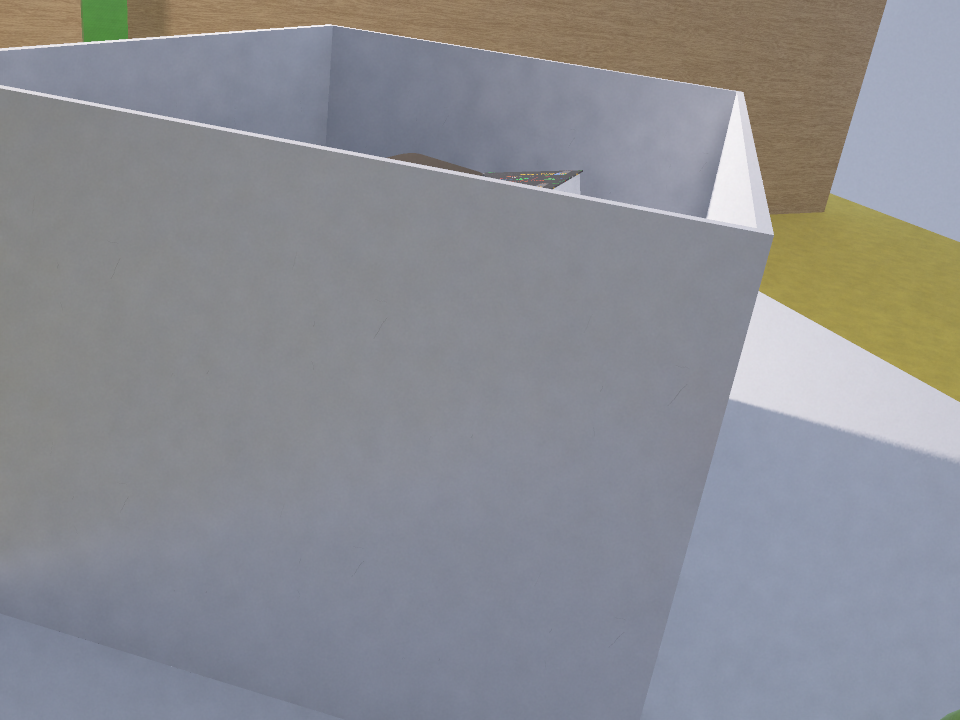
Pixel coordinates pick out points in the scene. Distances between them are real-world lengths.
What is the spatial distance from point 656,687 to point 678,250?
22.3 centimetres

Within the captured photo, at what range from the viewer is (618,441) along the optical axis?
10.85 inches

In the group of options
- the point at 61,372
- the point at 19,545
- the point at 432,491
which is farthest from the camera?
the point at 19,545

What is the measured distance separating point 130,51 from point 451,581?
0.300 metres

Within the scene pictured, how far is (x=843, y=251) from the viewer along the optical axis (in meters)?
4.491

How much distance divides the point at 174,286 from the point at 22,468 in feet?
0.363

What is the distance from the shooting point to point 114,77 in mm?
420

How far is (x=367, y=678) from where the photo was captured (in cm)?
33.8

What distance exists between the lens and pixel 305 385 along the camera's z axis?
0.972ft

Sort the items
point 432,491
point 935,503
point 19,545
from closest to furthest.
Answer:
point 432,491 → point 19,545 → point 935,503

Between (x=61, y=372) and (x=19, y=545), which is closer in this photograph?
(x=61, y=372)

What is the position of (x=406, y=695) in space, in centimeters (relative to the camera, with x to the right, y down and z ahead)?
(-2.8, 12.7, 33.7)

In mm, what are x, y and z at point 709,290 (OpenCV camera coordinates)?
(65, -20, 251)

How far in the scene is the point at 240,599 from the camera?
1.113 ft

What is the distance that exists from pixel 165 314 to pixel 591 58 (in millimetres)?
3927

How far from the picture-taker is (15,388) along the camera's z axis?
32.8cm

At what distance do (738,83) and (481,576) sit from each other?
4.622m

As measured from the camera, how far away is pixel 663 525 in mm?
283

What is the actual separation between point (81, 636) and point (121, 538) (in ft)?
0.195

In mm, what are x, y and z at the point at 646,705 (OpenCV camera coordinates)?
(71, 147, 378)

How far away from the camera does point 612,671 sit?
12.15 inches

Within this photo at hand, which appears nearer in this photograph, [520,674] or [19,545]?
[520,674]
